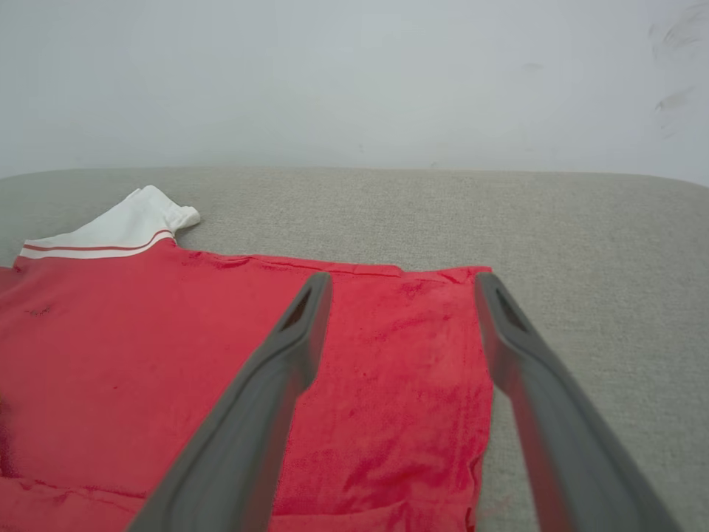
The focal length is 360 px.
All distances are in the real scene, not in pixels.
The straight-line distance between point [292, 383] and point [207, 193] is 41.8 cm.
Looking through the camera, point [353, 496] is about 18.4 cm away.
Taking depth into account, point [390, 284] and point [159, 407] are 17.1 cm apart.
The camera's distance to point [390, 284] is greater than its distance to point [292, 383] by 19.8 cm.
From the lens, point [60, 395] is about 26.2 cm away.
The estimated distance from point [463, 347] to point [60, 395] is 27.3 cm.
